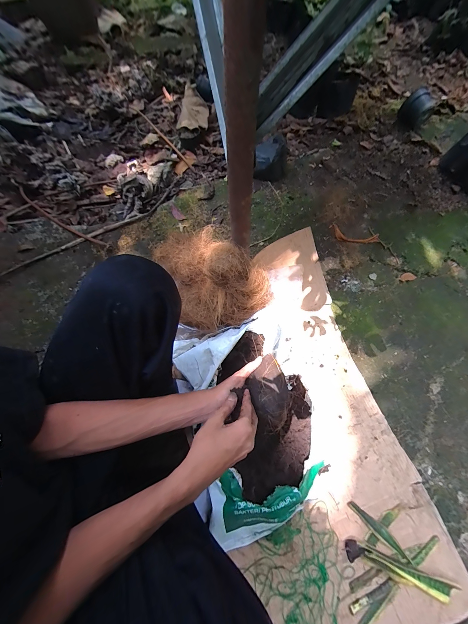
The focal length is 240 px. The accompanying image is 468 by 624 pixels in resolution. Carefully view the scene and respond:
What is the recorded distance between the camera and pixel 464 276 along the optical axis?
826mm

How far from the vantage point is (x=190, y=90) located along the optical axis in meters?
1.127

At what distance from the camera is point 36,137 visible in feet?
3.649

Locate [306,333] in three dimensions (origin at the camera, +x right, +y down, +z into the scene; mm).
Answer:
(219, 64, 715)

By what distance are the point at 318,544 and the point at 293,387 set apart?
0.332 metres

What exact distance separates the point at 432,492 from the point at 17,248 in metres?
1.370

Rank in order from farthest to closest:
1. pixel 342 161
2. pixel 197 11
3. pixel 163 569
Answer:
1. pixel 342 161
2. pixel 197 11
3. pixel 163 569

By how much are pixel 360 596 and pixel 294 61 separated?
98.5cm

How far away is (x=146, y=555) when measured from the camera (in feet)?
0.898

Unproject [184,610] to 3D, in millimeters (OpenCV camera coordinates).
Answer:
(-47, 284, 224)

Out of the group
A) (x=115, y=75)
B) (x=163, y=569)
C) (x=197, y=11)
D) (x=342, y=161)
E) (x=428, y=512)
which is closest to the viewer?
(x=163, y=569)

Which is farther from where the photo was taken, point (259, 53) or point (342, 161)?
point (342, 161)

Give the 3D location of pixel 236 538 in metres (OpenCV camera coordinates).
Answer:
(0.006, 0.476, 0.497)

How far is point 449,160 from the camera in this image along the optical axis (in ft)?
3.107

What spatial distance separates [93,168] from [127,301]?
1.090 metres

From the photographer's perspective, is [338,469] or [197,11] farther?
[338,469]

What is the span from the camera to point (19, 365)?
309 millimetres

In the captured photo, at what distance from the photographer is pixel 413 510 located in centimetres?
55.9

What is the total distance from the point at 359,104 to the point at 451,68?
2.869 ft

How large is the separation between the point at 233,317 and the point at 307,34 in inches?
18.80

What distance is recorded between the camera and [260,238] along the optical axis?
0.822 metres

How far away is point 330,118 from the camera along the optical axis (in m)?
1.049

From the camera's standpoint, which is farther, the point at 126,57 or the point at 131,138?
the point at 126,57
